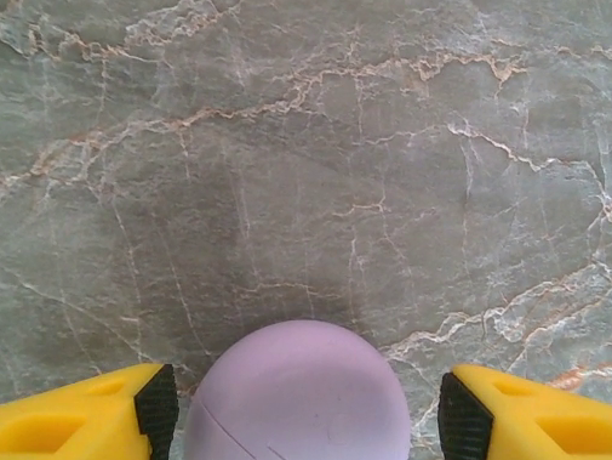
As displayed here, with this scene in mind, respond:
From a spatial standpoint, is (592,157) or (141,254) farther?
(592,157)

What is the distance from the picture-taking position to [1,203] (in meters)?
0.098

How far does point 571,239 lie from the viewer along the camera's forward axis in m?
0.137

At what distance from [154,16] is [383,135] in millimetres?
61

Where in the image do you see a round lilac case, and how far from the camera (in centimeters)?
(298, 404), 9.2 centimeters

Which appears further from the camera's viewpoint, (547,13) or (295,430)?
(547,13)

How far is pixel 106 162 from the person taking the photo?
0.338 feet

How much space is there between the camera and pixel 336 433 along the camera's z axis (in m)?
0.092

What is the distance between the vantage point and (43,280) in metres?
0.101

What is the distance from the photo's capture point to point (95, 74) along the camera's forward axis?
0.102 metres

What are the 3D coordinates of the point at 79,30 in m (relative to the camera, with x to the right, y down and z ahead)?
(-0.049, -0.043, 0.100)

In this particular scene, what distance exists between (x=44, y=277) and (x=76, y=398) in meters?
0.035

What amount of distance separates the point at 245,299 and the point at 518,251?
76 millimetres

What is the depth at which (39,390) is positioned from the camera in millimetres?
102

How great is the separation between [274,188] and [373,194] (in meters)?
0.025

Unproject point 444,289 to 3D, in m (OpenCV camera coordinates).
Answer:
(0.036, 0.016, 0.127)

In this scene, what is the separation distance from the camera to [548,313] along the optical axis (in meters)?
0.136

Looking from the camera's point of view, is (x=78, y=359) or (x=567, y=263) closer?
(x=78, y=359)
